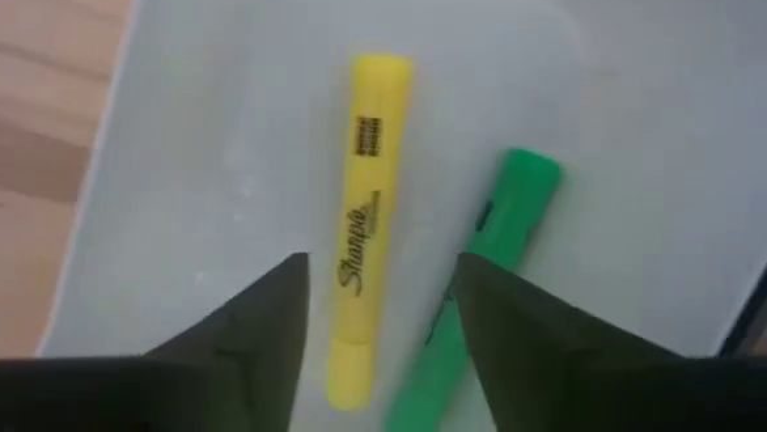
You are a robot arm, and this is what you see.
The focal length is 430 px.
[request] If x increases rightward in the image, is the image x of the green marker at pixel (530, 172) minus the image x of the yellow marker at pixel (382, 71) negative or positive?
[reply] positive
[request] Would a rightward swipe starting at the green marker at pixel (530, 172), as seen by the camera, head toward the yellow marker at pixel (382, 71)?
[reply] no
